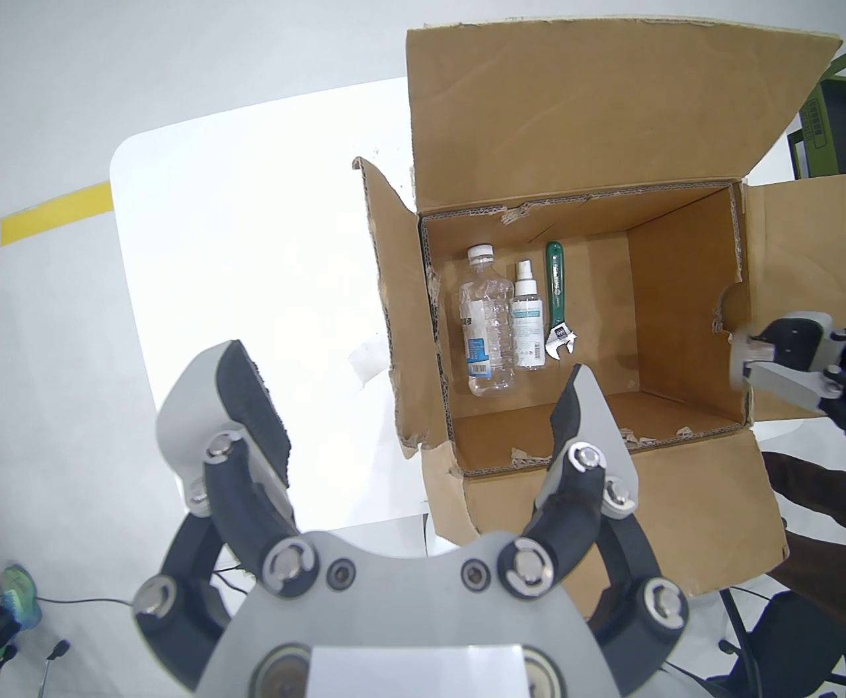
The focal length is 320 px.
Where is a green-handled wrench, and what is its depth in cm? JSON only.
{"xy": [559, 333], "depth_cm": 43.2}
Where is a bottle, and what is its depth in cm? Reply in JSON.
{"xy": [486, 297], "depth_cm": 38.3}
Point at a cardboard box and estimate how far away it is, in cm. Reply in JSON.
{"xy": [615, 139], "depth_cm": 22.0}
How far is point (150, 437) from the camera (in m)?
1.043
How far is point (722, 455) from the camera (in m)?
0.277
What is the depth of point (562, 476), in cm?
8.5
